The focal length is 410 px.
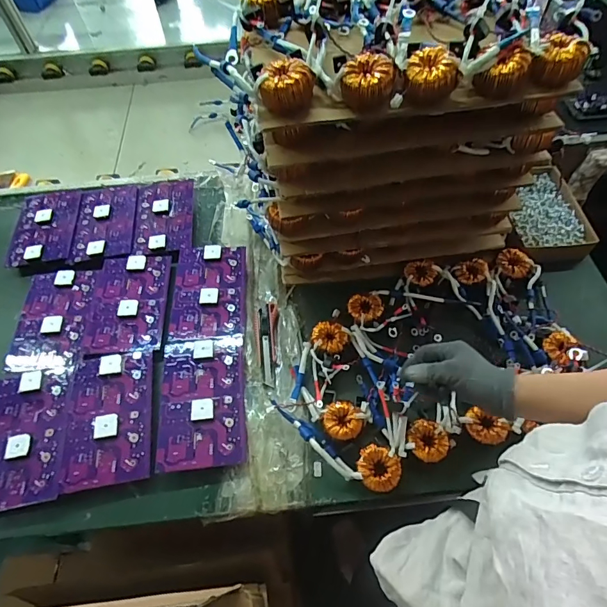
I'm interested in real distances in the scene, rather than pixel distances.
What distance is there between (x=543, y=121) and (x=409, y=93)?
0.225m

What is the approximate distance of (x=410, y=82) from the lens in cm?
46.6

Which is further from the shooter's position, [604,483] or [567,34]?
[567,34]

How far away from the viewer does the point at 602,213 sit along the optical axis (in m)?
1.576

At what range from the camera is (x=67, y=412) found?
0.608m

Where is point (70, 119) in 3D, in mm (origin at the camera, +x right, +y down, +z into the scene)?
(-650, -514, 1134)

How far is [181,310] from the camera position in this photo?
0.695 meters

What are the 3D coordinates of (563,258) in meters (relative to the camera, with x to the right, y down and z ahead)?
(0.484, -0.083, 0.757)

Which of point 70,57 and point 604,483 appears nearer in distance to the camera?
point 604,483

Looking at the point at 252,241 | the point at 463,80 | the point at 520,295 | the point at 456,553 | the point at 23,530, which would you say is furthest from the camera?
the point at 252,241

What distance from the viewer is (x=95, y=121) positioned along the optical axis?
1133 mm

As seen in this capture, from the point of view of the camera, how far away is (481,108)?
0.497 meters

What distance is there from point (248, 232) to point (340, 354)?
0.321 m

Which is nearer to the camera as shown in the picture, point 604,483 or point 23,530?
point 604,483

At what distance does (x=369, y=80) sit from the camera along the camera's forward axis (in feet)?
1.471

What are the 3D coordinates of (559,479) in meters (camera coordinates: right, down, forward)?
(0.190, 0.130, 0.301)

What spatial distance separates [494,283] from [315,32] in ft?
1.625

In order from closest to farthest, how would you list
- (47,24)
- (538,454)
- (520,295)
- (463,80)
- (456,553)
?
(538,454)
(456,553)
(463,80)
(520,295)
(47,24)

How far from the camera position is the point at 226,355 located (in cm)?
65.0

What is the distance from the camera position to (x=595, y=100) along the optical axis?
3.347ft

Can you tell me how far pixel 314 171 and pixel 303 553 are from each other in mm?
1040

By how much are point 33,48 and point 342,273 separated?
1.181 metres

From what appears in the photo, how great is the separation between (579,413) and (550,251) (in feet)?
1.359
